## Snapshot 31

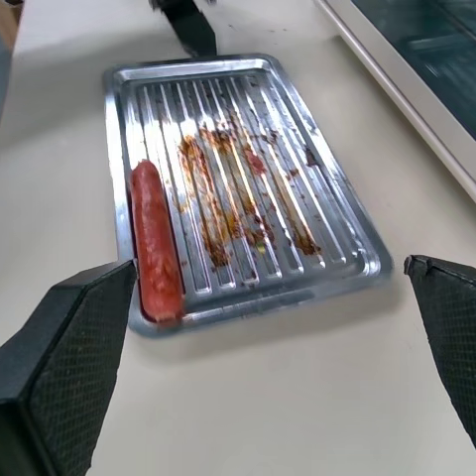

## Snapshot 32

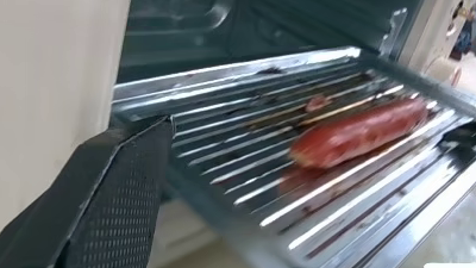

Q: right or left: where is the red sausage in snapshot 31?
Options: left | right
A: left
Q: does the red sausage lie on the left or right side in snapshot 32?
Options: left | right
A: right
